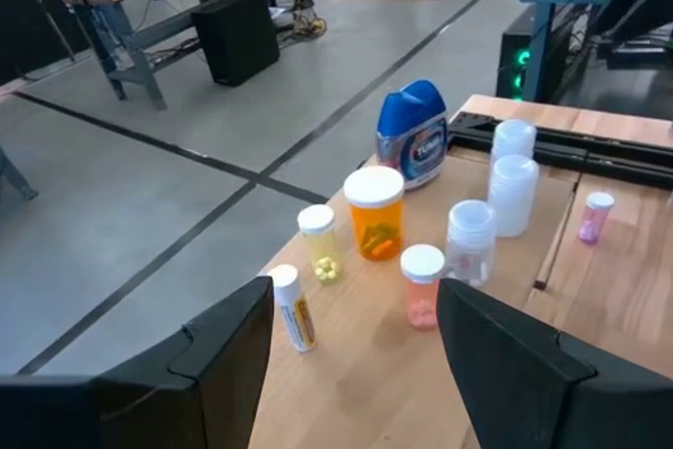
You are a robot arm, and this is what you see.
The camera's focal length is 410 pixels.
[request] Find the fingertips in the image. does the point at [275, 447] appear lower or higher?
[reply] In the image, the point at [275, 447] appears lower than the fingertips.
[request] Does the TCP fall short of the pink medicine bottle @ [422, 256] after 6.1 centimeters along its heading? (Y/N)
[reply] Y
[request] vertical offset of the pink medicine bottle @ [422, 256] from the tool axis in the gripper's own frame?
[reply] Move the gripper 5.0 centimeters down.
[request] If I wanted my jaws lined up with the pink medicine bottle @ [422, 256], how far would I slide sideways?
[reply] Maybe 5.0 centimeters to the right.
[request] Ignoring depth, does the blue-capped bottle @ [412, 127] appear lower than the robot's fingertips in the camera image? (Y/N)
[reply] N.
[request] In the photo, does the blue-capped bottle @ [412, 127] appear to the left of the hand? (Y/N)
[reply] N
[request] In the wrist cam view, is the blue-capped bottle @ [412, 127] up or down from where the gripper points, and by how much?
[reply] Around 1.5 centimeters up, I think.
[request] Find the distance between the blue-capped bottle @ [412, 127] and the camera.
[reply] About 35.6 centimeters from the camera.
